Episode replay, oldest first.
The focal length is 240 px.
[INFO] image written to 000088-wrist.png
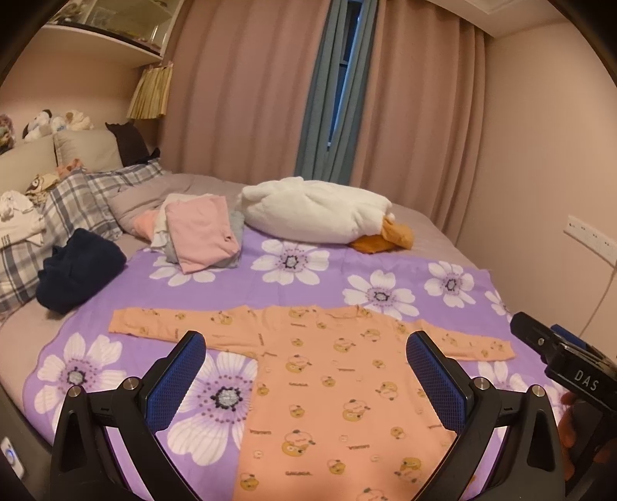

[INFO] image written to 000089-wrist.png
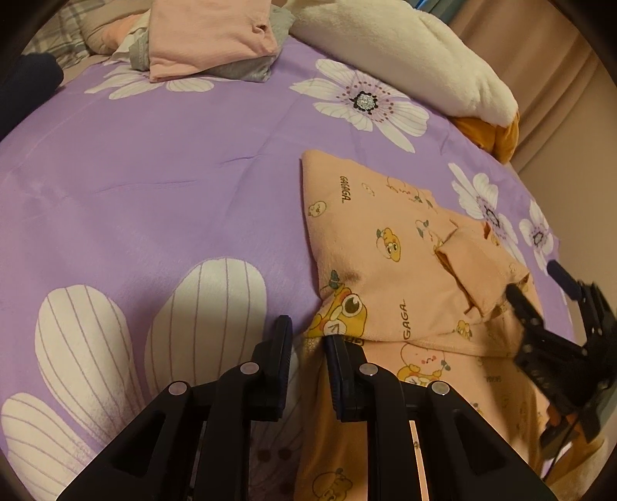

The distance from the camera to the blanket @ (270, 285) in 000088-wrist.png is 65.8 centimeters.
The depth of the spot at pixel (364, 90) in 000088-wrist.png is 117.6 centimeters.
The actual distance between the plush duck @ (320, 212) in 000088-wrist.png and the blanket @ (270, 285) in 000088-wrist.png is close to 27.7 centimeters.
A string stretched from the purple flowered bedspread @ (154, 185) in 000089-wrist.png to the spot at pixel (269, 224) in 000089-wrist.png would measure 8.2 centimeters.
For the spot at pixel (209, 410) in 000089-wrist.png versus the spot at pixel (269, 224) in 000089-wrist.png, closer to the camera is the spot at pixel (209, 410) in 000089-wrist.png.
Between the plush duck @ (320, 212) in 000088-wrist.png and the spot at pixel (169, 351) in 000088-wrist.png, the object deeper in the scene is the plush duck @ (320, 212) in 000088-wrist.png.
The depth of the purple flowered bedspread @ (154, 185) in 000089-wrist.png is 12.4 centimeters.
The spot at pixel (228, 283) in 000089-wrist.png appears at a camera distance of 11.2 centimeters.
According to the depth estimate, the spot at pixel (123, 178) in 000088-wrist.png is 87.0 centimeters from the camera.
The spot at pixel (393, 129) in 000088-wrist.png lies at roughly 127.7 centimeters from the camera.
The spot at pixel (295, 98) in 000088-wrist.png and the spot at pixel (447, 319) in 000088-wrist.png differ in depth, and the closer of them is the spot at pixel (447, 319) in 000088-wrist.png.
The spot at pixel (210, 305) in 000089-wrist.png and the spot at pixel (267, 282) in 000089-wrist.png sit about 3.2 centimeters from each other.
